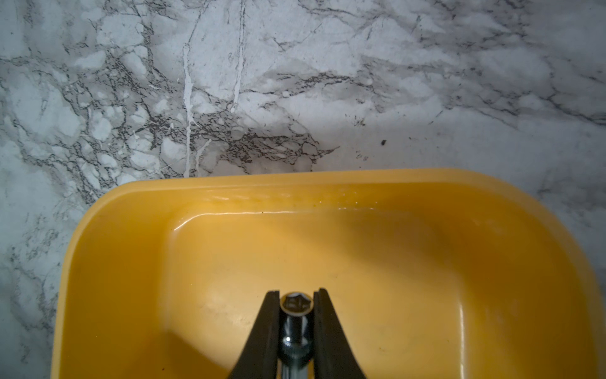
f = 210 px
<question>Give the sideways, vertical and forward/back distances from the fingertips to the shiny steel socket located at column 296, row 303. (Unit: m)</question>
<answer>0.000 meters to the left, 0.017 meters up, 0.011 meters back</answer>
